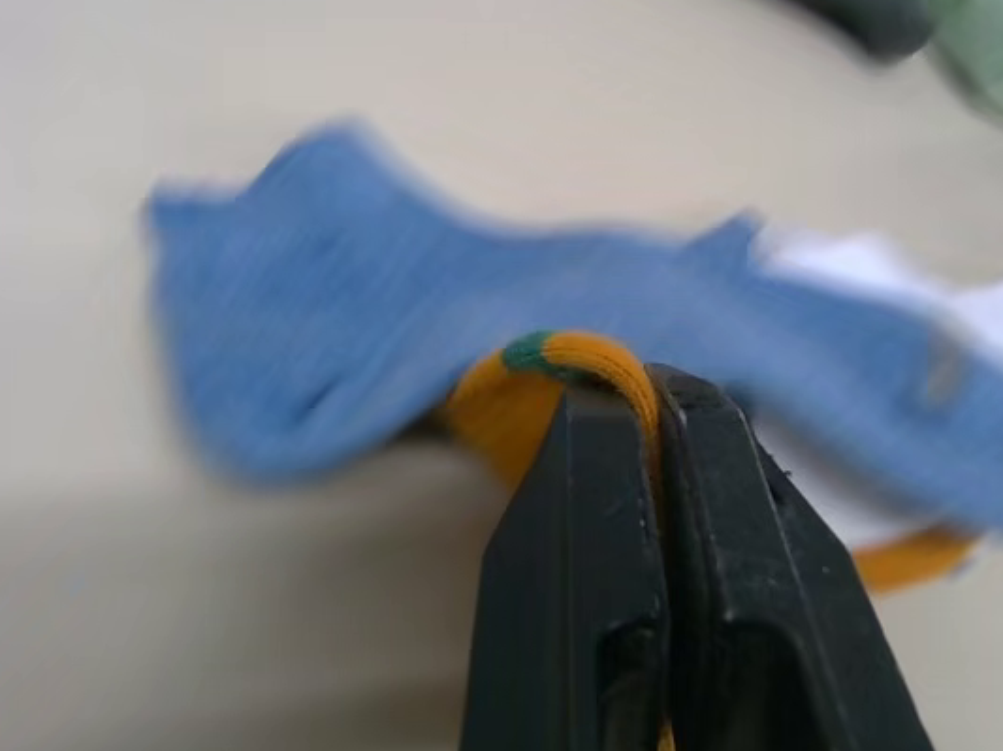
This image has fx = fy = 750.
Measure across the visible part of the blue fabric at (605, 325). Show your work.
Actual size ≈ 18.9 cm
Opposite edges: (156, 294), (974, 352)
Size in the image = √((974 - 156)² + (352 - 294)²) = 820 px
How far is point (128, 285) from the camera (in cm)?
14.6
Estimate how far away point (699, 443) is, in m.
0.072
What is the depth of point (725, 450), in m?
0.072
